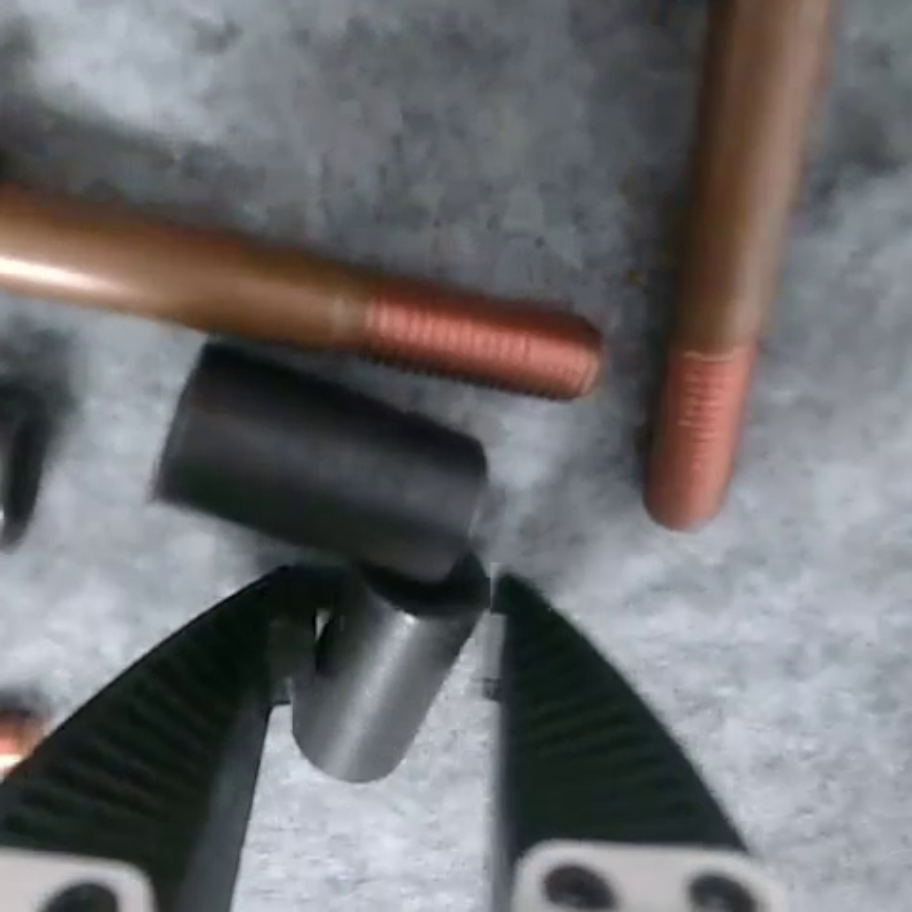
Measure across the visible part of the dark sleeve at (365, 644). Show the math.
Real size ≈ 1.7 cm
Edges: (325, 622), (441, 687)
Apparent size = sqrt((441 - 325)^2 + (687 - 622)^2) = 133 px
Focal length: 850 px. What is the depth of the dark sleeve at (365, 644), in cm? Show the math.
Depth = focal length * real size / apparent size = 850 * 1.7 / 133 = 10.9 cm
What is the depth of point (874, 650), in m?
0.134
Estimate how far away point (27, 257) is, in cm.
7.7
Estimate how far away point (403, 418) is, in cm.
9.4
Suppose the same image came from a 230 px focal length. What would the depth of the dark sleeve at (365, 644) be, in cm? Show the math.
Depth = focal length * real size / apparent size = 230 * 1.7 / 133 = 2.9 cm
